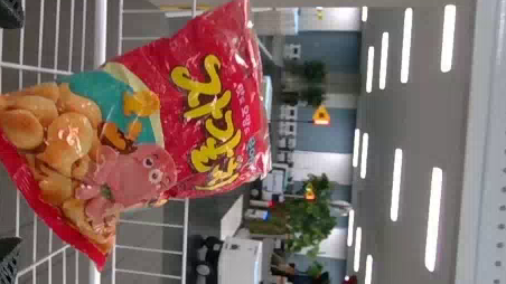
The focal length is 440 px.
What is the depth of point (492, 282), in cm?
37.3
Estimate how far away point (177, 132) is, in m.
0.335
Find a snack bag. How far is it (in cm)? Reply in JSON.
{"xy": [152, 128], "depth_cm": 32.7}
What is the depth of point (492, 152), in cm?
36.7
